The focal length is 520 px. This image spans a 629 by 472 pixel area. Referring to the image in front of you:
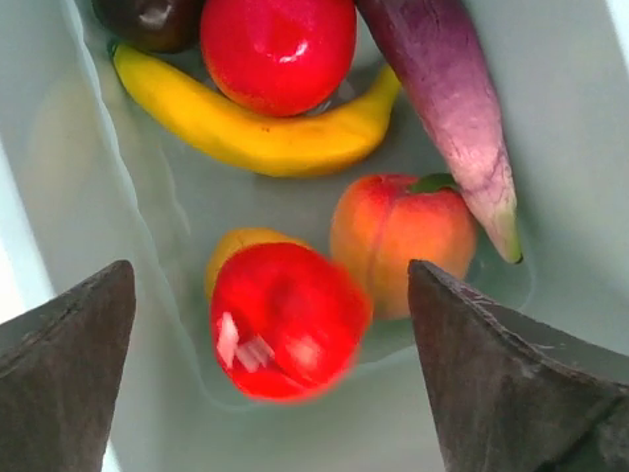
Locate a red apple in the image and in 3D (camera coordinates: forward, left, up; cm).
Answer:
(278, 31), at (23.1, 1.7, 9.4)

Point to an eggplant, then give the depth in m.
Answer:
(434,64), 0.235 m

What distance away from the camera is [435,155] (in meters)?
0.288

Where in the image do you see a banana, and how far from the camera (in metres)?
[249,130], 0.265 metres

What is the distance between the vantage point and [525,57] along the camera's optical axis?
213mm

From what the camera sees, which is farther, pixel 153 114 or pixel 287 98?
pixel 153 114

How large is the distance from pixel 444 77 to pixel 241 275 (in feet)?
0.421

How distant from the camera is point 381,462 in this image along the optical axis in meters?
0.192

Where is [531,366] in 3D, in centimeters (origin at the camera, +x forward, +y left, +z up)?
(8.2, -3.3, -2.0)

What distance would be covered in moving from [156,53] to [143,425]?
19.0 cm

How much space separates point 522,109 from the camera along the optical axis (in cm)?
22.8

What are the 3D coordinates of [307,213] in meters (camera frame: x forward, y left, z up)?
(0.296, 0.005, 0.013)

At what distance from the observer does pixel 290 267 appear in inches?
8.22

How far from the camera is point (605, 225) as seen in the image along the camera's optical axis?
20.3 cm

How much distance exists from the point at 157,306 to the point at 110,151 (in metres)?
0.082

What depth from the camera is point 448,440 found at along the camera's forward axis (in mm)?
121

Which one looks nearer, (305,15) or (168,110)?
(305,15)

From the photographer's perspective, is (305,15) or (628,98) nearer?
(628,98)

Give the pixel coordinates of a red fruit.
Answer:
(286, 317)

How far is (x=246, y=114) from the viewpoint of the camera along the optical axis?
0.875 ft

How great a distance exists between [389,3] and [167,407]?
8.06 inches
